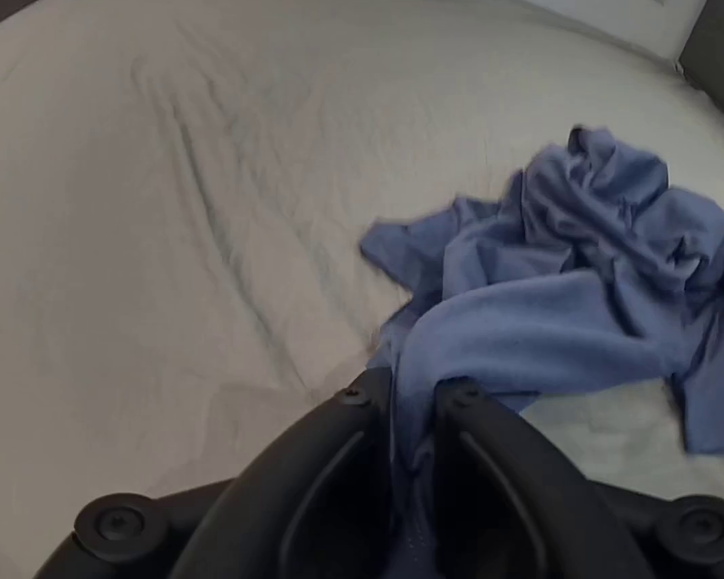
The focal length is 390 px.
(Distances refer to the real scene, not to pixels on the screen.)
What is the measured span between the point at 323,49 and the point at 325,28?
0.295 feet

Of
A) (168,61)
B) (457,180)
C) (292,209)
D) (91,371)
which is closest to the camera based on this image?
(91,371)

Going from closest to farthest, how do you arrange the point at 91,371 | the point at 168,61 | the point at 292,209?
the point at 91,371 → the point at 292,209 → the point at 168,61

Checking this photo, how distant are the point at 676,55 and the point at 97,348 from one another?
183.8 centimetres

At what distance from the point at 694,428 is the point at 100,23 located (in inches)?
36.41

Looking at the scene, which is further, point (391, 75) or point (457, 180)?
point (391, 75)

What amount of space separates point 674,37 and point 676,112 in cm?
76.0

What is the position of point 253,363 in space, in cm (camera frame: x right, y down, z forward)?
(-6.5, 4.6, 22.6)

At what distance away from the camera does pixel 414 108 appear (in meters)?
0.409

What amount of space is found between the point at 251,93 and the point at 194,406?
0.329m

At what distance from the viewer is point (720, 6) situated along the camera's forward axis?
0.662 m

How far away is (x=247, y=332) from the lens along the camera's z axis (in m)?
0.236

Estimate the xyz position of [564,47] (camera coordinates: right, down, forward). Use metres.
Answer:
(0.480, -0.565, 0.700)

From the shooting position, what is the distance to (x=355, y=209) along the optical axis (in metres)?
0.306

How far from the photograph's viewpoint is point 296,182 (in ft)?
1.027

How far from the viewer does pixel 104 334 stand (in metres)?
0.216

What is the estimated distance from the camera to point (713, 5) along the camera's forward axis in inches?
27.13

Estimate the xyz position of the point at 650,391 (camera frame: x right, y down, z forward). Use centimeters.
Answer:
(21.5, 9.2, 23.9)

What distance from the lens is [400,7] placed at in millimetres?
642

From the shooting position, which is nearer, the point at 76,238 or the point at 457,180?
the point at 76,238

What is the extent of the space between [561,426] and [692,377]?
0.423 feet

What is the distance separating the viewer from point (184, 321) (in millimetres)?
232

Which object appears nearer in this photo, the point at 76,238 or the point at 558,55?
the point at 76,238
